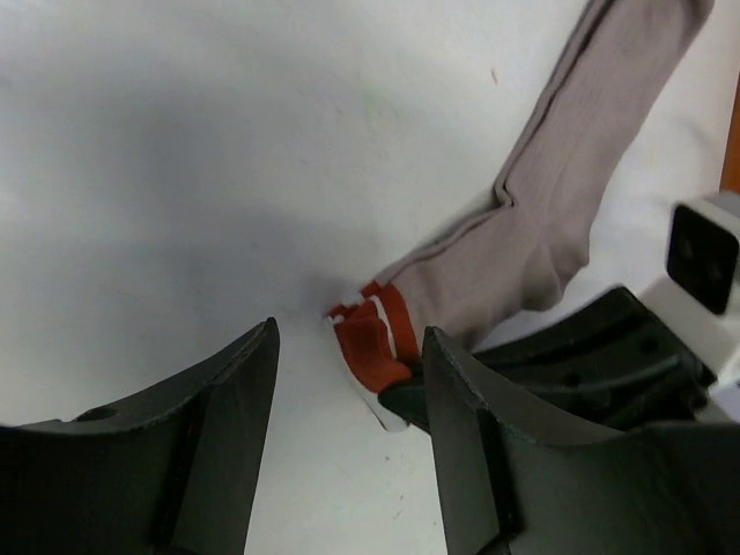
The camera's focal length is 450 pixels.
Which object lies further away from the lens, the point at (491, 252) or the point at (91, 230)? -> the point at (491, 252)
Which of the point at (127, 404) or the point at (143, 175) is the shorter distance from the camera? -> the point at (127, 404)
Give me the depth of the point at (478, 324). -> 24.8 cm
